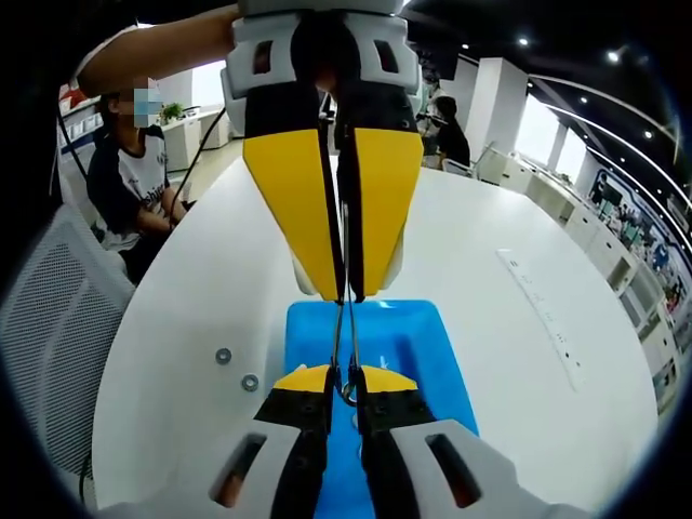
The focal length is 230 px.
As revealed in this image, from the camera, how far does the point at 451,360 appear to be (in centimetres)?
14.5

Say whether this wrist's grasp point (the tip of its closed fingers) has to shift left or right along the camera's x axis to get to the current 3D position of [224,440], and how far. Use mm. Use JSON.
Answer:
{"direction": "left", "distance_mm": 40}

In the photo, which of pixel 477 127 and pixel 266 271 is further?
pixel 477 127

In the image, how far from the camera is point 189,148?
2.335 meters

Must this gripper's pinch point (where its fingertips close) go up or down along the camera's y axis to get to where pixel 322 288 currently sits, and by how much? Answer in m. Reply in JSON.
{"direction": "up", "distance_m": 0.056}

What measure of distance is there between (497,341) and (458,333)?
0.058m

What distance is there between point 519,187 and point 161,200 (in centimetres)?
345.4

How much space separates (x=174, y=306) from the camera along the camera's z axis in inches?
7.81

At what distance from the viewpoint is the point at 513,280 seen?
0.309 meters

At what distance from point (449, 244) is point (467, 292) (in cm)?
10.6

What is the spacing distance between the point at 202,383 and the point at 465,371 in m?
0.247

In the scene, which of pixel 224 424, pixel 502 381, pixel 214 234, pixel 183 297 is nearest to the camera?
pixel 224 424

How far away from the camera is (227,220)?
331mm

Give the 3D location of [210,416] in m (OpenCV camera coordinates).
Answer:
(-0.111, 0.123, 0.129)

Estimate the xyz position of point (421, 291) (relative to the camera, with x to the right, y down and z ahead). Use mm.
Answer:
(89, 33, 268)

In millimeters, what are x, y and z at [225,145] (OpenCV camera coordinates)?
(-2260, -2188, 3357)

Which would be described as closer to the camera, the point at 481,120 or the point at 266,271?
the point at 266,271

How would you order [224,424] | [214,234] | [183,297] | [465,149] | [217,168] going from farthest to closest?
[217,168]
[465,149]
[214,234]
[183,297]
[224,424]

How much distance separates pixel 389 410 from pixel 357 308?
0.361 ft

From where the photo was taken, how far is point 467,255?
1.112ft

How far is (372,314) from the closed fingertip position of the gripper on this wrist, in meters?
0.063

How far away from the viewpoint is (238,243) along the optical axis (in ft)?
0.954

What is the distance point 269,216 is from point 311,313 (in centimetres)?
23.4

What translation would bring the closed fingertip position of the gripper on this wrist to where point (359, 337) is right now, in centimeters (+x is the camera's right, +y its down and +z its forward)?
(0.6, 0.5, 7.5)

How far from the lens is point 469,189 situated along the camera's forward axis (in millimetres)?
611

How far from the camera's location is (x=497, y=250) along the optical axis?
370mm

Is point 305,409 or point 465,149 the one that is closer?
point 305,409
